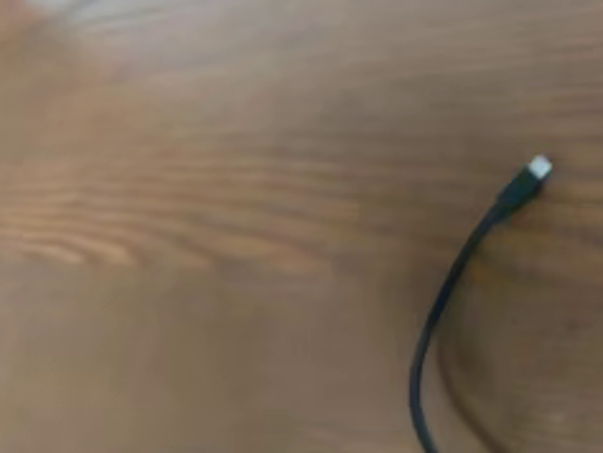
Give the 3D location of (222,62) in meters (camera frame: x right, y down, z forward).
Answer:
(-0.050, -0.105, 0.546)

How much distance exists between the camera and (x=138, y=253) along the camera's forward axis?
51.4 centimetres

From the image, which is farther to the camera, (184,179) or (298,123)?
(184,179)

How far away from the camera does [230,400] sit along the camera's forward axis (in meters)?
0.406

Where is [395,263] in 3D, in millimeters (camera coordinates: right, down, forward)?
(43, 17, 374)

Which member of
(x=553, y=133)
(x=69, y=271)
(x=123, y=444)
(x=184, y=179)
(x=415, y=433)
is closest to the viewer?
(x=415, y=433)

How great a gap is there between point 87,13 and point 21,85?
0.092 m

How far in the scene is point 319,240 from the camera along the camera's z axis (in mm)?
413

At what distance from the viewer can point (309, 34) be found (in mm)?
494

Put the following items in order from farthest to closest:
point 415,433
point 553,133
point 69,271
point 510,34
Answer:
point 69,271
point 510,34
point 553,133
point 415,433

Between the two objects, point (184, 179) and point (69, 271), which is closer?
point (184, 179)

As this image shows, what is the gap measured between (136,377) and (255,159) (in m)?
0.141

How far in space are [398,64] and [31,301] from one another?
0.308 m

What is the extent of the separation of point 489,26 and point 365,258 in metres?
0.127

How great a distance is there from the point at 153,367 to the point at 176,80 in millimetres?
212

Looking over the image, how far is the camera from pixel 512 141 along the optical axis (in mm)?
359

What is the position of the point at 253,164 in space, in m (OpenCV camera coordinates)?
(-0.027, -0.035, 0.476)

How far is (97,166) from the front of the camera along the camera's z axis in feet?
1.951

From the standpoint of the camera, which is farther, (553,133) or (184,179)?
(184,179)

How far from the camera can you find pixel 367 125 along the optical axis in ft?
1.396

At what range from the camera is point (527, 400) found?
0.301m

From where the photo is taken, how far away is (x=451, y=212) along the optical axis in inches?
14.37

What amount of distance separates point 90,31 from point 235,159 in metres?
0.279
